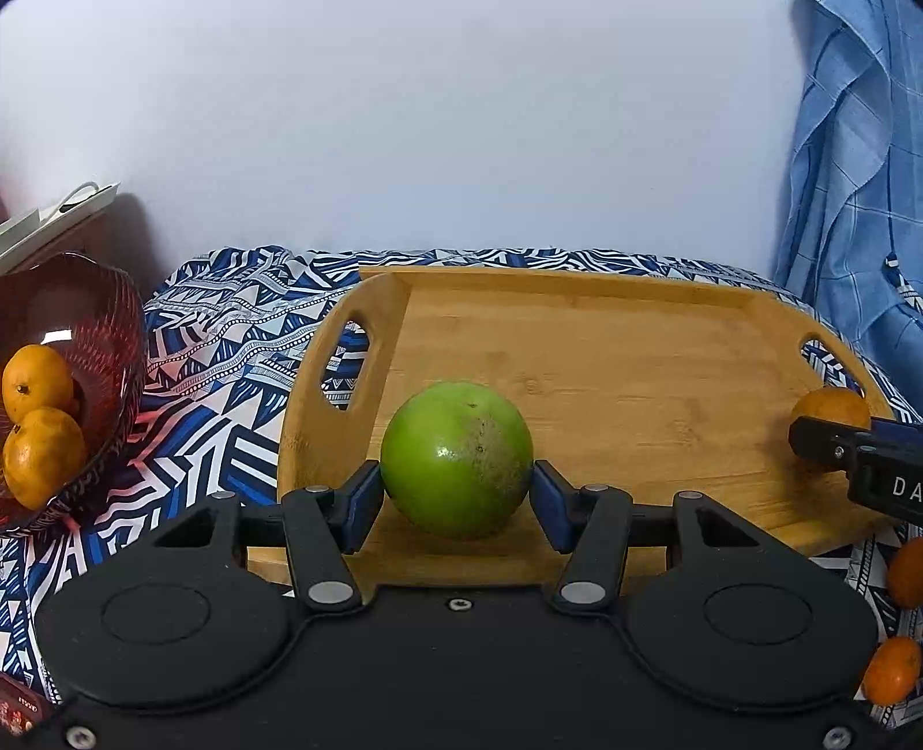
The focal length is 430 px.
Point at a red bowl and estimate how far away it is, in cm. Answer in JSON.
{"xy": [111, 323], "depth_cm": 22.3}
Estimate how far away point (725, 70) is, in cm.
37.8
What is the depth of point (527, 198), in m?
0.485
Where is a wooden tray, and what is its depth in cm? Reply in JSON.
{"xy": [607, 368], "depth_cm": 25.5}
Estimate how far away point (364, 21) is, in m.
0.348
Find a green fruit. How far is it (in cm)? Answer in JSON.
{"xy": [455, 460], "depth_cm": 12.6}
